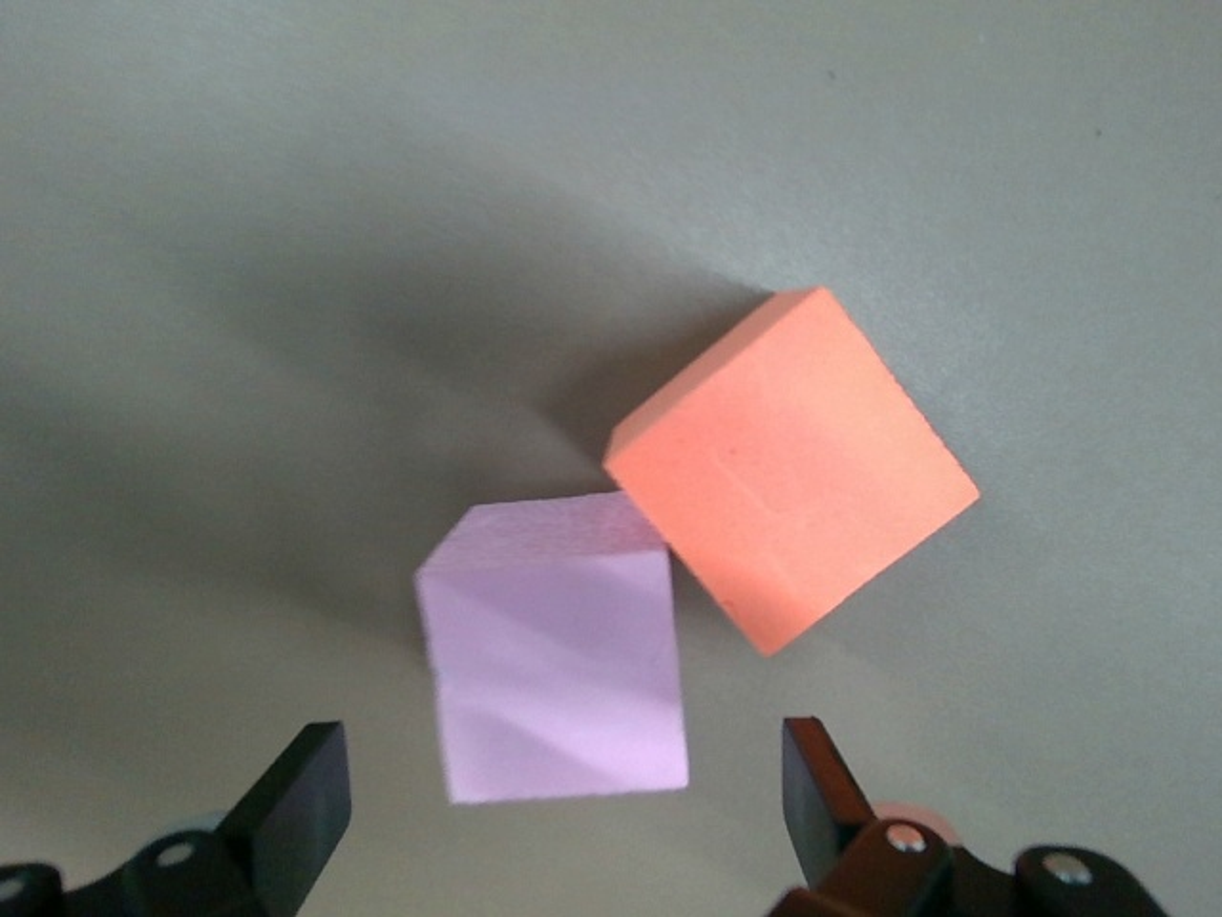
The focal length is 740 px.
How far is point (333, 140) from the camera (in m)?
0.209
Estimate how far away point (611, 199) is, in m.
0.208
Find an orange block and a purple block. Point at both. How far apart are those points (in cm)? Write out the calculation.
Orange block: at (787, 467), depth ≈ 15.7 cm
Purple block: at (545, 593), depth ≈ 16.9 cm
Gap in the image plane ≈ 6.0 cm
Depth gap = 16.9 − 15.7 = 1.2 cm
Straight-line distance = √(gap in the image plane² + depth gap²) = √(6.0² + 1.2²) = 6.1 cm
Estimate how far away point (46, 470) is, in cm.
23.2
